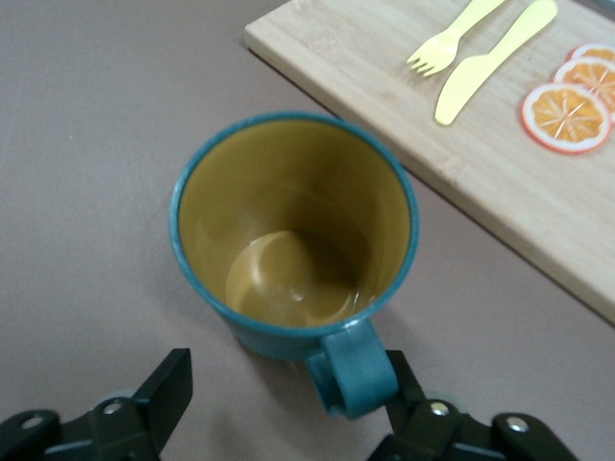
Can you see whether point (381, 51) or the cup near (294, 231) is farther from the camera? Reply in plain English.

From the camera's viewpoint, the farther of point (381, 51) and the cup near (294, 231) is point (381, 51).

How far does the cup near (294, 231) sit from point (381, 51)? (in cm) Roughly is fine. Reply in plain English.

The distance from point (381, 51) to the cup near (294, 231) is 16 cm.

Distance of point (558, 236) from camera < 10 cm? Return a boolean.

False

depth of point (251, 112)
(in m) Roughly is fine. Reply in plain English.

The estimated depth of point (251, 112) from the camera is 0.26 m.

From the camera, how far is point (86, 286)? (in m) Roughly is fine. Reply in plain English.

Point (86, 286) is at a depth of 0.20 m.

